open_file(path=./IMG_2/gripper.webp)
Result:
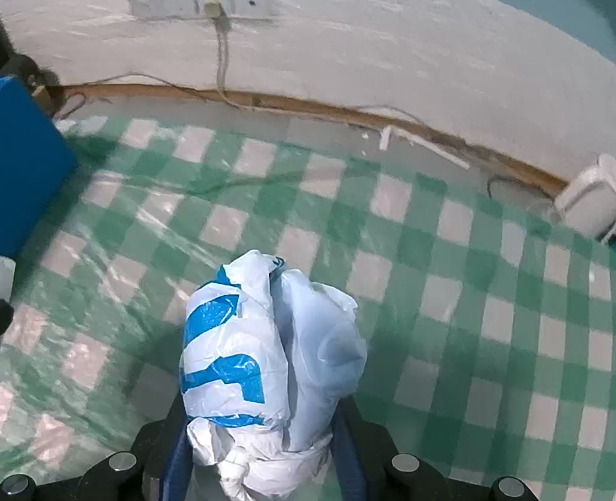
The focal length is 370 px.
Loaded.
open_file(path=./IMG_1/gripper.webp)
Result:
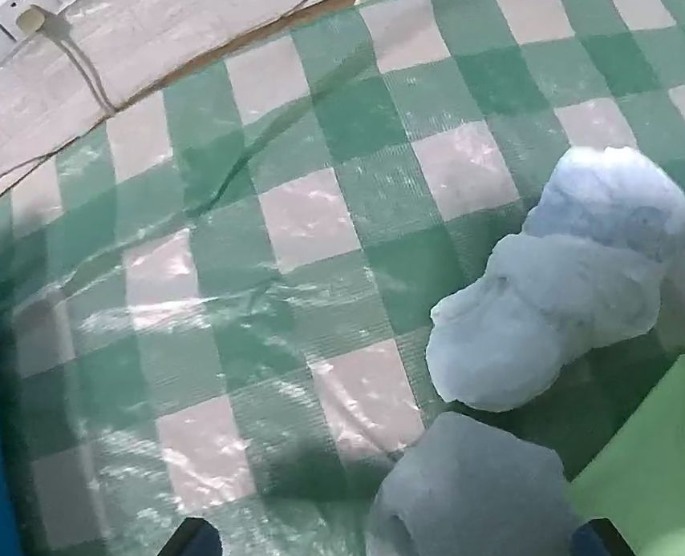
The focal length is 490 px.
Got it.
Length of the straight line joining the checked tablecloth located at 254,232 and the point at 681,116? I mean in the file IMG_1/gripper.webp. 7.0 inches
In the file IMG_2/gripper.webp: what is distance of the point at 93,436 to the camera 7.7 inches
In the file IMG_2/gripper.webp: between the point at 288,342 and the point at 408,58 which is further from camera the point at 408,58
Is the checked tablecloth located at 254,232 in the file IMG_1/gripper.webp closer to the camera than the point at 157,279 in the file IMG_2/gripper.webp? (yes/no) yes
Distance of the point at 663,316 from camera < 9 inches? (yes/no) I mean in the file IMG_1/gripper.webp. yes
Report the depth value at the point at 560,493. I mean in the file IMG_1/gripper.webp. 4.2 inches
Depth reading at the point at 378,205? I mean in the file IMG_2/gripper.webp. 11.6 inches
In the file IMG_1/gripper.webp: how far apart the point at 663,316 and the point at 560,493 3.1 inches
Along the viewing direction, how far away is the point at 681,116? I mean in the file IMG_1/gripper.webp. 6.5 inches
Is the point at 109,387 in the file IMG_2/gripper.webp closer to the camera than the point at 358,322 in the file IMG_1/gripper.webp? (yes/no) no
